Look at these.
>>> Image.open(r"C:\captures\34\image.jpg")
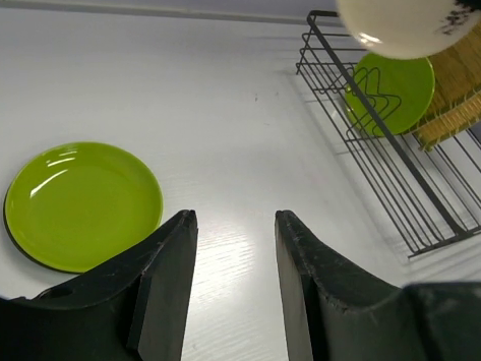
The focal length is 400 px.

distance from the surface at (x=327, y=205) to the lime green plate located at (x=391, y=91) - 8.8 in
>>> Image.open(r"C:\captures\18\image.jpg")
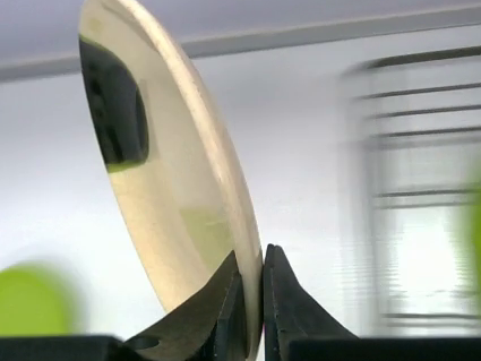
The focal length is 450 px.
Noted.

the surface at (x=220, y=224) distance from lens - 6.9 in
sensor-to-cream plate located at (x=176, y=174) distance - 7.6 in
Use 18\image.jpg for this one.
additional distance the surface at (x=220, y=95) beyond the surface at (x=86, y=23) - 13.7 in
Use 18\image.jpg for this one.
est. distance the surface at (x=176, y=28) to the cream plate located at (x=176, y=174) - 16.8 in
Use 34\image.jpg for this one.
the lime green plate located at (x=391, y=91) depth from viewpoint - 24.2 in
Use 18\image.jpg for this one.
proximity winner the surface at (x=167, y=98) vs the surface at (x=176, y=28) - the surface at (x=167, y=98)
